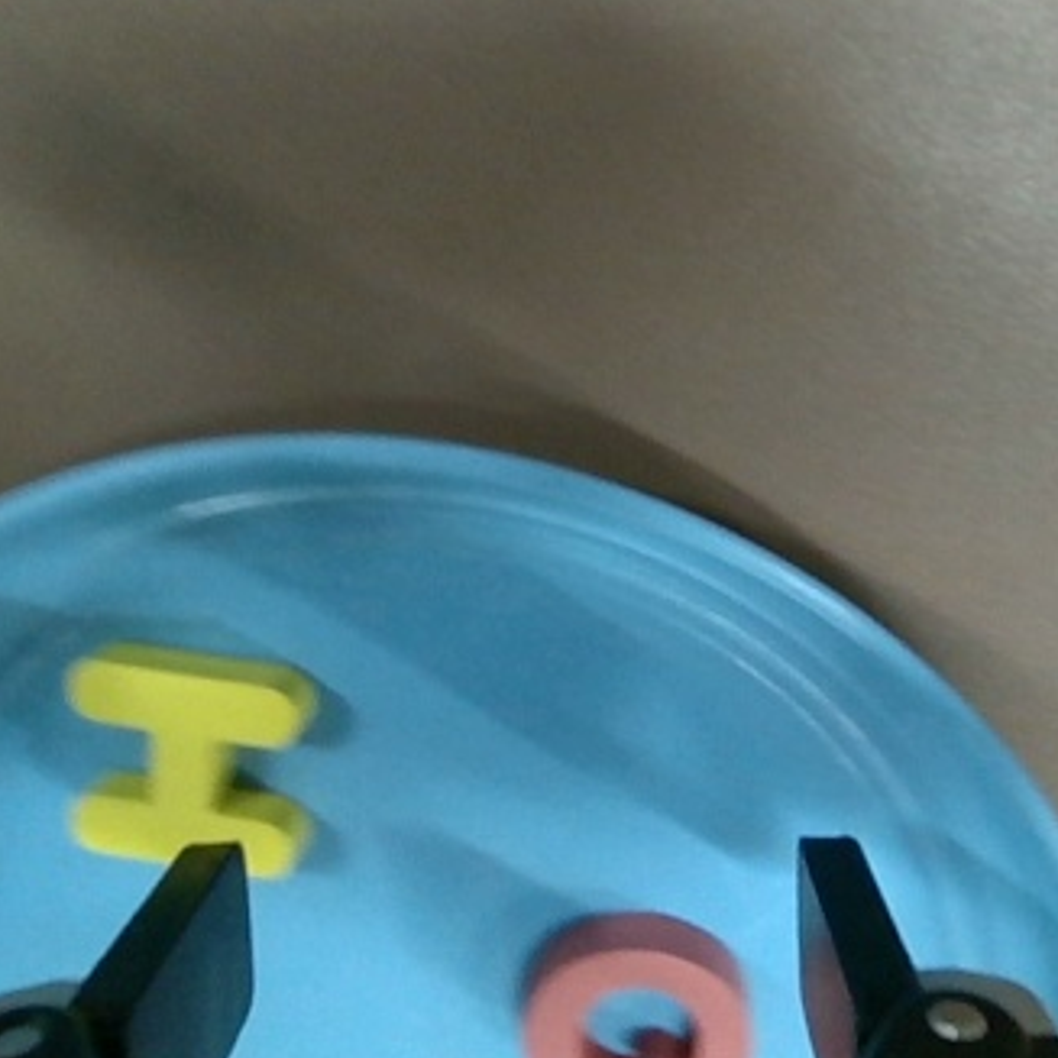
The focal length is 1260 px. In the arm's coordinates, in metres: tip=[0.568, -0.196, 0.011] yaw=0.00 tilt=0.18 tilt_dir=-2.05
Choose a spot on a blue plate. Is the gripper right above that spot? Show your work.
Blue plate: pixel (593, 703)
Going straight down, the gripper lands at: (536, 824)
Gap right in the picture ≈ 0.009 m
Gap up in the picture ≈ 0.020 m
Picture right, in the arm's axes = (cos(yaw), sin(yaw)) = (cos(0.00), sin(0.00)) = (1.000, 0.000)
Picture up, in the arm's axes = (-sin(yaw), cos(yaw)) = (0.000, 1.000)
Move = gap right * picture right + gap up * picture up = 0.009 * (1.000, 0.000) + 0.020 * (0.000, 1.000) = (0.009, 0.020) m
New position = tip + move = (0.568, -0.196) + (0.009, 0.020) = (0.577, -0.176) m
Distance to move = sqrt(0.009^2 + 0.020^2) = 0.022 m
Lined up (within 0.02 m)? 0.022 >= 0.02, so no
